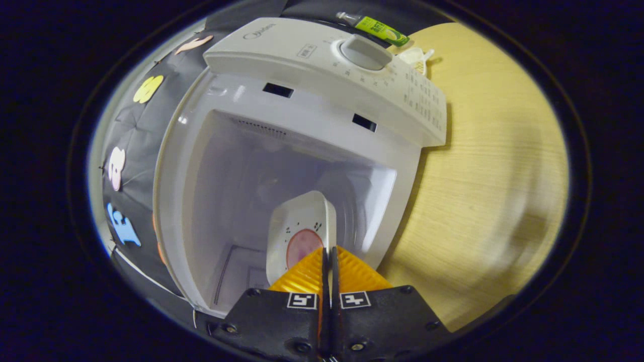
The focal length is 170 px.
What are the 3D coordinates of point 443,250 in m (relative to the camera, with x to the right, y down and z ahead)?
(0.115, 0.072, 0.111)

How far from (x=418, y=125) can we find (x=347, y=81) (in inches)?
2.96

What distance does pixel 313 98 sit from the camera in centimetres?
10.6

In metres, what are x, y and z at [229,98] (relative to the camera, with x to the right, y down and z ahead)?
(-0.069, -0.071, 0.086)

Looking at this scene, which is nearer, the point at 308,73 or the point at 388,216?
the point at 308,73

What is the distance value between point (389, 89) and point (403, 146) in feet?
0.228

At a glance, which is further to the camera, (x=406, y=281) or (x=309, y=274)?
(x=406, y=281)

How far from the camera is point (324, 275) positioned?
9.3 centimetres

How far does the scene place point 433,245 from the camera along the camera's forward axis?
4.86 inches

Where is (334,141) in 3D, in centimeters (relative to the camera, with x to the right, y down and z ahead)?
(0.8, -3.8, 12.1)

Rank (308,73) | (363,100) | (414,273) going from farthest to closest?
(414,273), (363,100), (308,73)

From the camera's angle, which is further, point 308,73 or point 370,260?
point 370,260

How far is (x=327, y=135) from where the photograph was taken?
0.118m

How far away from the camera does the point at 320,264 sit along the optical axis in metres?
0.108

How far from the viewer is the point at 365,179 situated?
0.188 metres

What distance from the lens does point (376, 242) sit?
0.510 feet

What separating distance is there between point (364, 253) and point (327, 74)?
0.188 m

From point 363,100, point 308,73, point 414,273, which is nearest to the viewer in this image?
point 308,73

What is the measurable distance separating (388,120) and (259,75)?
11.2cm

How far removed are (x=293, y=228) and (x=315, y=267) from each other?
0.100m

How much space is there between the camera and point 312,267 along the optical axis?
0.104 meters

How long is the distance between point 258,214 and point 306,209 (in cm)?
26.4

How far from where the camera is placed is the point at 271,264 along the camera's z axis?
0.643ft
